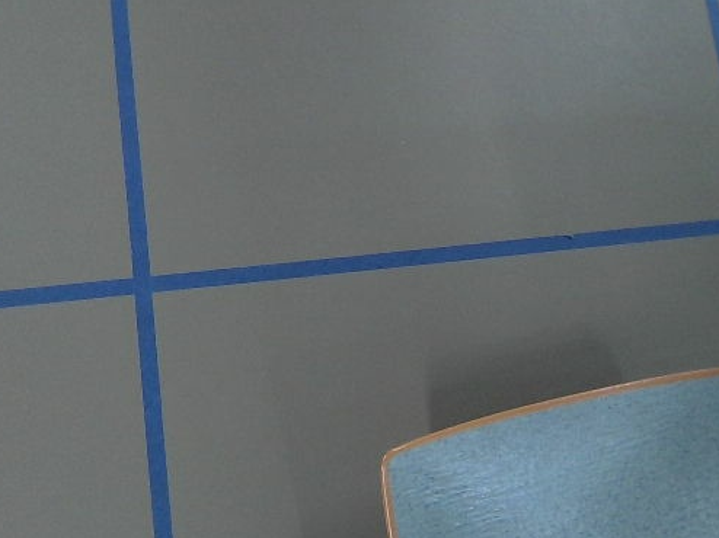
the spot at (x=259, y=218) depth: 418 mm
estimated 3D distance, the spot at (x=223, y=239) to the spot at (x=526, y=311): 195 mm
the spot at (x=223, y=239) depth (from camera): 413 mm
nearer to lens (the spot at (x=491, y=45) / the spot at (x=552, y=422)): the spot at (x=552, y=422)
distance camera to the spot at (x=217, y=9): 438 mm
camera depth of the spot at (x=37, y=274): 396 mm
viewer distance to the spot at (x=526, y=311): 428 mm
